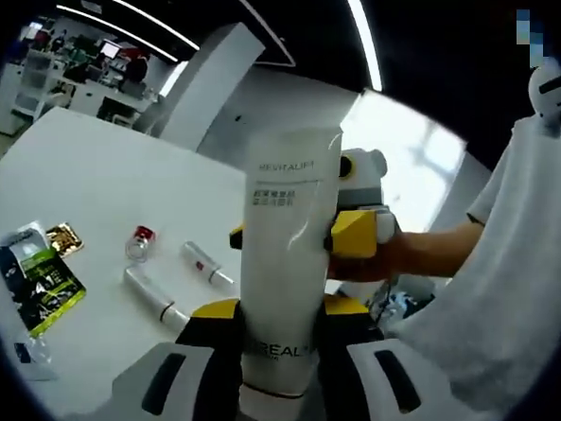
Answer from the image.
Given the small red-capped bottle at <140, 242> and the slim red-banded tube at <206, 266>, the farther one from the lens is the slim red-banded tube.
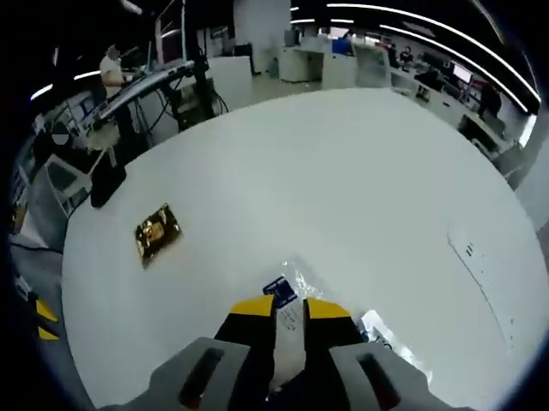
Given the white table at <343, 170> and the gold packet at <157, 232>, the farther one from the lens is the white table.
